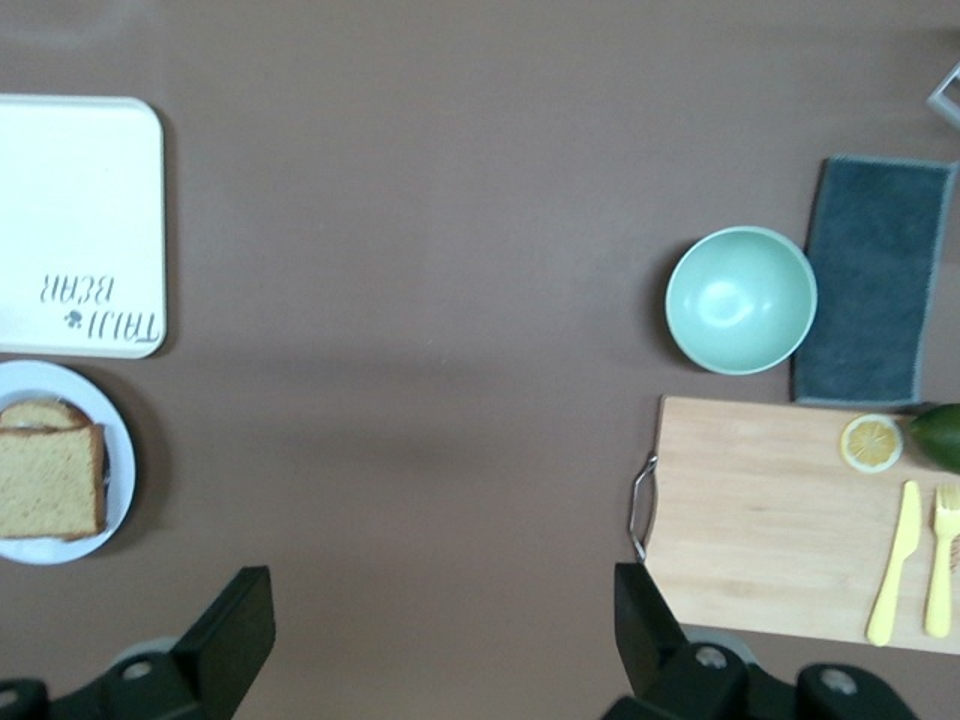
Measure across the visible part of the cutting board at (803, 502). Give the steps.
Actual span ≈ 23.6 cm
Edges: (788, 633), (814, 408)
Span in pixels = √((814 - 788)² + (633 - 408)²) = 226 px
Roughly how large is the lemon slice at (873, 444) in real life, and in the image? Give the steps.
Actual span ≈ 5.9 cm
Edges: (840, 444), (902, 444)
Span in pixels = 902 - 840 = 62 px
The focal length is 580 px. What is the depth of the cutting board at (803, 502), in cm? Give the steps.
Depth = focal length · actual span / span in pixels = 580 · 23.6 / 226 = 60.6 cm
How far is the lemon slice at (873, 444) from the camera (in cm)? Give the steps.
Depth = focal length · actual span / span in pixels = 580 · 5.9 / 62 = 55.2 cm
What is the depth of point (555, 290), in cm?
58.8
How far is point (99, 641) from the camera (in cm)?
66.6
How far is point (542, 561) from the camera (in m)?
0.616
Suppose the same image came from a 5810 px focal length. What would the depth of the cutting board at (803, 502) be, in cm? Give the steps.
Depth = focal length · actual span / span in pixels = 5810 · 23.6 / 226 = 606.7 cm
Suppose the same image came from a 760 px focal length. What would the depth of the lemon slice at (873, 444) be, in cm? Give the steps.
Depth = focal length · actual span / span in pixels = 760 · 5.9 / 62 = 72.3 cm
